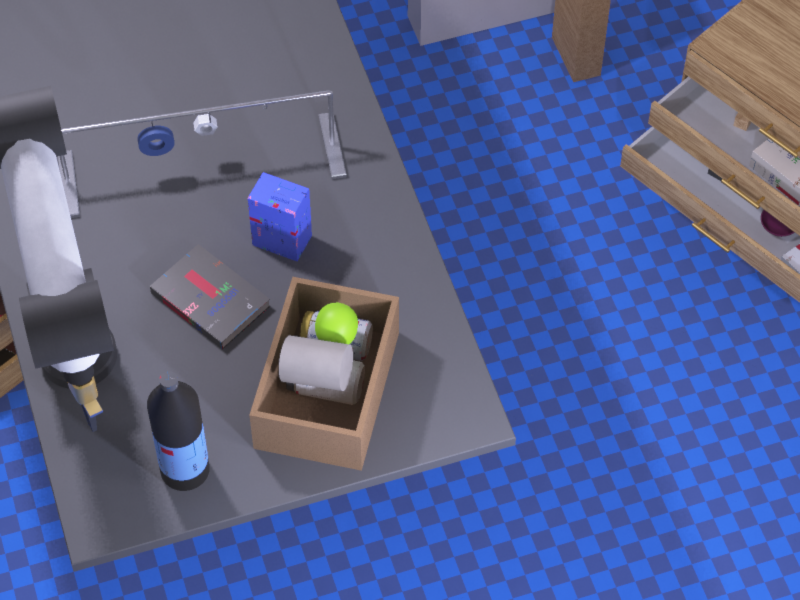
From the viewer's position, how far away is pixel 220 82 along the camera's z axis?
4.063m

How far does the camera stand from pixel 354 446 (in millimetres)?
3503

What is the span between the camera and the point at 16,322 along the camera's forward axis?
3743 mm

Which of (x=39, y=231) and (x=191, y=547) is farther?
(x=191, y=547)

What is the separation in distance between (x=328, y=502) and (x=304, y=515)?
63 millimetres

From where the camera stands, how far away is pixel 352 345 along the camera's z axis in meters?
3.641

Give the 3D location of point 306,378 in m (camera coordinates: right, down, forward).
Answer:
(-0.165, 0.138, 3.519)

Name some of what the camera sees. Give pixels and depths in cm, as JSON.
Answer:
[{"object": "bottle", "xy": [178, 433], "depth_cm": 337.8}]

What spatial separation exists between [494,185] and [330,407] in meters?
1.522

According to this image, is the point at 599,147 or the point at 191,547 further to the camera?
the point at 599,147

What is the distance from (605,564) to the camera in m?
4.458

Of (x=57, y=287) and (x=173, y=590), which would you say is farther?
(x=173, y=590)

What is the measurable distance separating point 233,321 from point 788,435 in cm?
154.8

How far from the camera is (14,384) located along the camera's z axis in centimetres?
469.1

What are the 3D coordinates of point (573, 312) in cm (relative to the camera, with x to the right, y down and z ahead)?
(41.9, 3.0, 482.7)

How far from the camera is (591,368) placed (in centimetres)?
474.0

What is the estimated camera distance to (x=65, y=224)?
2.963 m

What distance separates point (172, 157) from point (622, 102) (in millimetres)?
1616
